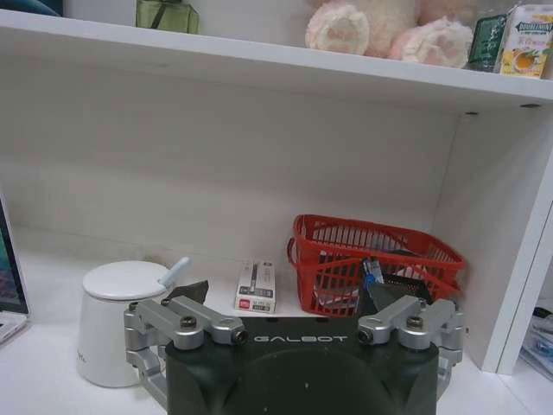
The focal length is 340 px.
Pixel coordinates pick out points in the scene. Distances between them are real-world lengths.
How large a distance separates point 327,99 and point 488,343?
0.431m

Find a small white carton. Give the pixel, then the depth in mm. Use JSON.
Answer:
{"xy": [256, 286], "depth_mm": 513}

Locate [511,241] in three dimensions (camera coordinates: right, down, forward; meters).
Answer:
(0.283, 0.037, 0.398)

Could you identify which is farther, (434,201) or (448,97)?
(434,201)

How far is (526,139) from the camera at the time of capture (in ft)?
1.307

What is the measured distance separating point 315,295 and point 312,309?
0.024 meters

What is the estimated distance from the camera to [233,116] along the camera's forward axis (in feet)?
1.975

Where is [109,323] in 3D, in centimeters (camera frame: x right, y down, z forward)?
(-14.5, 10.1, 29.9)

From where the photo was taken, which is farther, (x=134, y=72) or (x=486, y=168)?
(x=134, y=72)

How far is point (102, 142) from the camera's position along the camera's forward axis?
2.066 ft

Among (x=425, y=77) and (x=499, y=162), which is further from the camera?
(x=499, y=162)

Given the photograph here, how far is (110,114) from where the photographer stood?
0.617 m

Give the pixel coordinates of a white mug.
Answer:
(121, 320)

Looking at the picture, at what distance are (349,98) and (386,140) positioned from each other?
101mm

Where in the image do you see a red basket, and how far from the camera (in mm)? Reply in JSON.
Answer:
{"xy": [397, 258], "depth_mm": 442}

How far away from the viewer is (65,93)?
24.19 inches

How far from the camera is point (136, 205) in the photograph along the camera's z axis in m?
0.652

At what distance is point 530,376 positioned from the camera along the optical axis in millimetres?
421

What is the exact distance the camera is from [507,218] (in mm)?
411

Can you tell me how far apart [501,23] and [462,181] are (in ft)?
0.730
